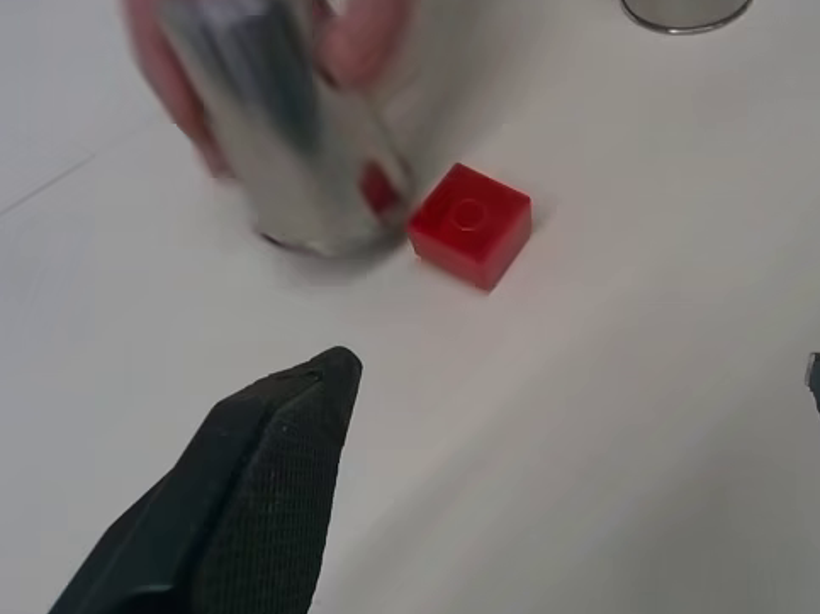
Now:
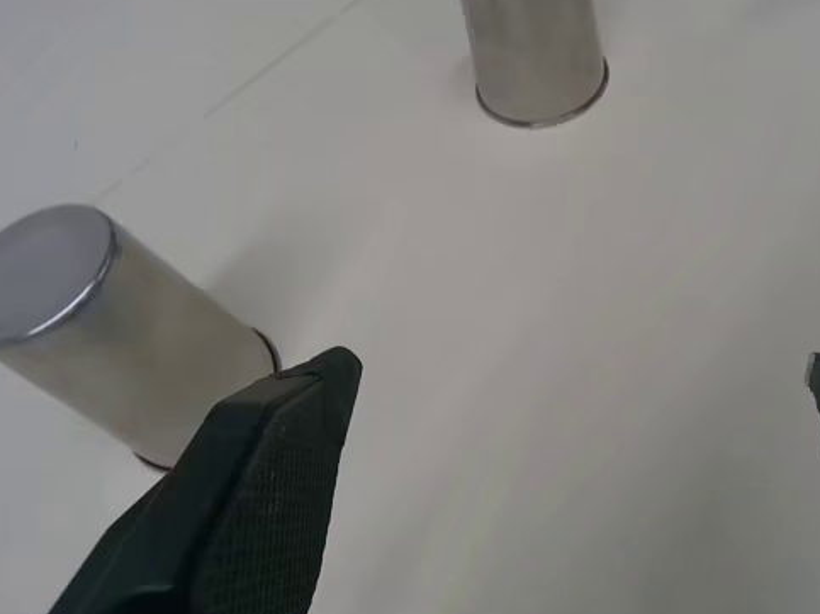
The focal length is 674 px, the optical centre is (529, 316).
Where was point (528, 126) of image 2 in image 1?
[666, 31]
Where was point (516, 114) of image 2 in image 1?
[656, 19]
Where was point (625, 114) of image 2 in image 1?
[765, 33]
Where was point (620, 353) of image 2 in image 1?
[738, 247]
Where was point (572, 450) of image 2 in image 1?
[684, 326]
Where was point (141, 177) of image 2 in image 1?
hidden
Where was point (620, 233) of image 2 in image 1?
[748, 141]
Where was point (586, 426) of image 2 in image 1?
[699, 307]
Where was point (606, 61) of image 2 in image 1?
out of view
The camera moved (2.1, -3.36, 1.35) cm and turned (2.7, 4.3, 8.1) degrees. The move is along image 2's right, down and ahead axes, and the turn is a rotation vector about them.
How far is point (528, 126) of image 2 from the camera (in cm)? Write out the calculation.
In image 1: (666, 31)
Lens distortion: small
With the camera's turn undone = (666, 31) rotated by (-2.7, -4.3, -8.1) degrees = (574, 58)
Shift in y = 58 - 126 = -68 px
Pixels from centre = 58 - 316 = -258 px
Depth = (focal length × move down - pixels from centre × move ahead) / shift = (674 × (-3.36) - (-258) × 1.35) / (-68) = (-2264.64 - (-348.3)) / (-68) = -1916.34 / (-68) = 28.2 cm
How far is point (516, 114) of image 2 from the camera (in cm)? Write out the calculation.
In image 1: (656, 19)
Lens distortion: small
With the camera's turn undone = (656, 19) rotated by (-2.7, -4.3, -8.1) degrees = (563, 48)
Shift in y = 48 - 114 = -66 px
Pixels from centre = 48 - 316 = -268 px
Depth = (focal length × move down - pixels from centre × move ahead) / shift = (674 × (-3.36) - (-268) × 1.35) / (-66) = (-2264.64 - (-361.8)) / (-66) = -1902.84 / (-66) = 28.8 cm
